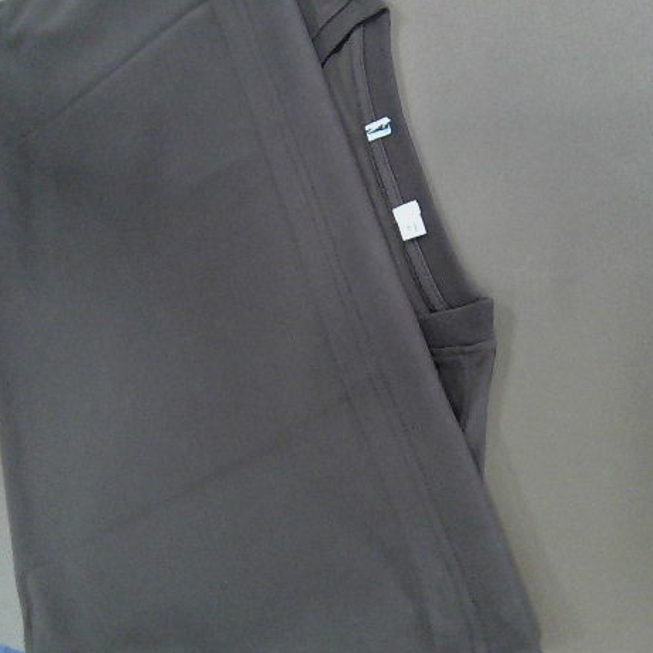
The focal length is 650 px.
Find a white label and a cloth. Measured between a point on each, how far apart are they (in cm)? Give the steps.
White label: at (408, 214), depth ≈ 32.6 cm
Cloth: at (241, 376), depth ≈ 35.9 cm
Gap across the image ≈ 12.2 cm
Depth gap = 35.9 − 32.6 = 3.3 cm
Total distance = √(gap across the image² + depth gap²) = √(12.2² + 3.3²) = 12.6 cm
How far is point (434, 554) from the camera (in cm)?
29.9
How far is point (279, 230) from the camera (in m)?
0.36
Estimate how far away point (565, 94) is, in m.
0.30
